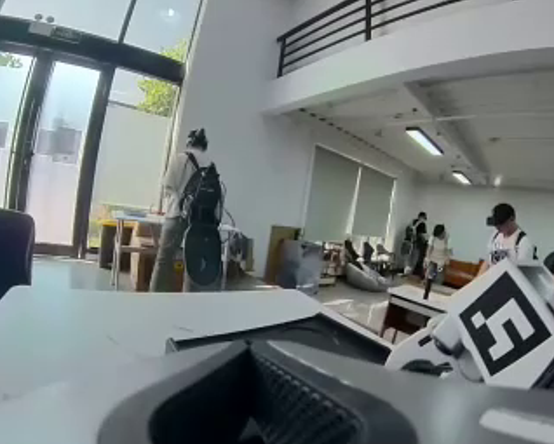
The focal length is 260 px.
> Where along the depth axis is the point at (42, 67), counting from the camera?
211.6 centimeters
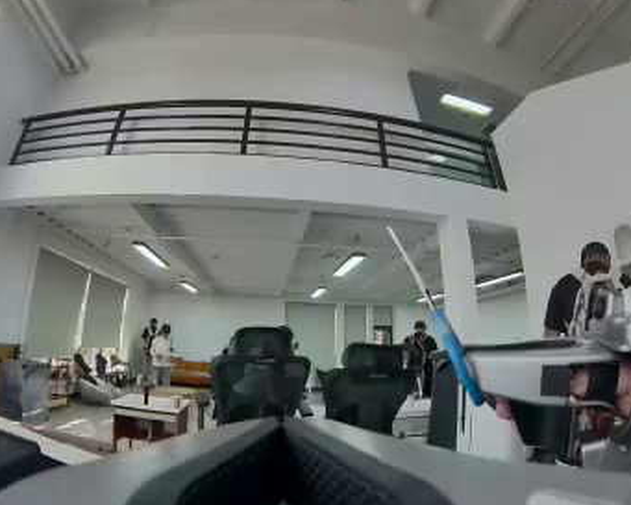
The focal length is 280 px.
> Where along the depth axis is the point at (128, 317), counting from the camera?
562.9 centimeters
